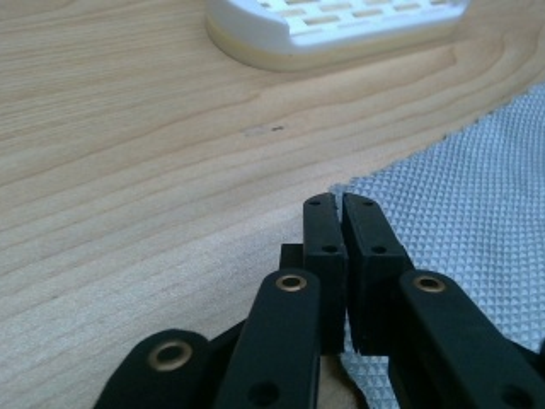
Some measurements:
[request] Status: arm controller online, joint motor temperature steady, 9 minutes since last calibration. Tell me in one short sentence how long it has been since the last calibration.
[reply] It has been 9 minutes since the last calibration.
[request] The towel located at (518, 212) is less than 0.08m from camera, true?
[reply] No.
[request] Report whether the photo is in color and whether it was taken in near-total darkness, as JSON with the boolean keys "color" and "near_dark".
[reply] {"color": true, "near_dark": false}
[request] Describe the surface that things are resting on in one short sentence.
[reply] Things are resting on a light-colored surface with a wood grain.
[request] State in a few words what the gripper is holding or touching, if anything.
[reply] Nothing clearly held; jaws at the cloth's edge
